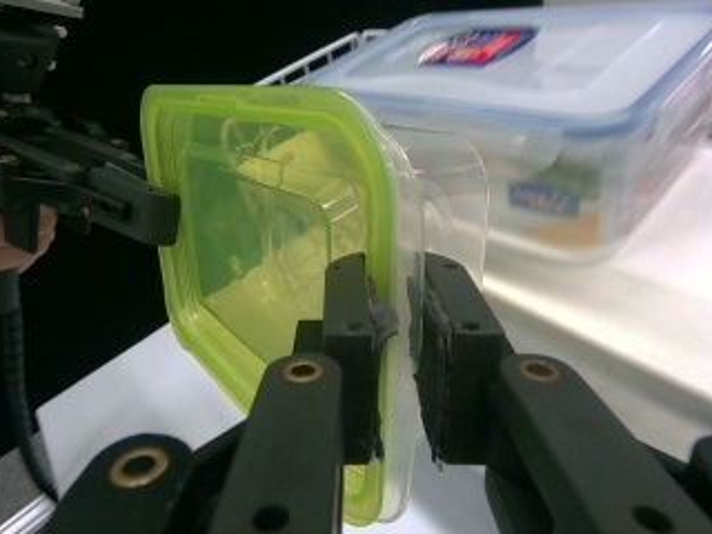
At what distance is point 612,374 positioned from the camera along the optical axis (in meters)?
0.177

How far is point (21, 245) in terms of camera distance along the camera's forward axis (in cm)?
20.5

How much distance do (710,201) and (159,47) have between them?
3.625 ft

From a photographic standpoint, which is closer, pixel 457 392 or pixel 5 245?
pixel 457 392

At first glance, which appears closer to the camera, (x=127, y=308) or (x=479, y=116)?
(x=479, y=116)

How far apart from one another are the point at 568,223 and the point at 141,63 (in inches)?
42.49

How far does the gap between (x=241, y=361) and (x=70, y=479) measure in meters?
0.353

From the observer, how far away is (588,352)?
0.181 metres

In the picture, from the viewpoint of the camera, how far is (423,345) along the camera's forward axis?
89mm

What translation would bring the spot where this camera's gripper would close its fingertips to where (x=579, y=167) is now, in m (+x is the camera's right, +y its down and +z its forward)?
(0.076, -0.044, 0.069)

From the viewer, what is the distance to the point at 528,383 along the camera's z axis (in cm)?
6.6

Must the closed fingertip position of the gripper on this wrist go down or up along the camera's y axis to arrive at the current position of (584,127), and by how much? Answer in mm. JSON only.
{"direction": "up", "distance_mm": 56}

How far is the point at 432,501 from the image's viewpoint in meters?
0.349

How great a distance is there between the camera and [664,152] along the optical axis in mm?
200

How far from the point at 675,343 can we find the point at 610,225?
2.00 inches

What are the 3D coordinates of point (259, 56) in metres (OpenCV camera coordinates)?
(-0.240, -0.520, 1.190)

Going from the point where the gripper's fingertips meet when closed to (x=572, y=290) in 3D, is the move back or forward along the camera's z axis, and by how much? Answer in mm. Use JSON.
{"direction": "forward", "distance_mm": 86}

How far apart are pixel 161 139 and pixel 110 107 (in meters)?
0.980

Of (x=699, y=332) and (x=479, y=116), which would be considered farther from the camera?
(x=479, y=116)

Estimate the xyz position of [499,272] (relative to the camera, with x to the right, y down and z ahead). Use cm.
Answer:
(6.4, 0.2, 21.6)

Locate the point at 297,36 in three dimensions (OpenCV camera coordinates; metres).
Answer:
(-0.152, -0.590, 1.232)

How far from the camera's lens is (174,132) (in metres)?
0.199

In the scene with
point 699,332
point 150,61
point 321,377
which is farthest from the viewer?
point 150,61

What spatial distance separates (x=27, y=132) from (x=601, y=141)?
25.1 cm

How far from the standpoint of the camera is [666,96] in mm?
176

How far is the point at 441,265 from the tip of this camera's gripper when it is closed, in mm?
17

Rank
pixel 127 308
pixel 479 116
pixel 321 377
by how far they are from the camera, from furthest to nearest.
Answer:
pixel 127 308 → pixel 479 116 → pixel 321 377
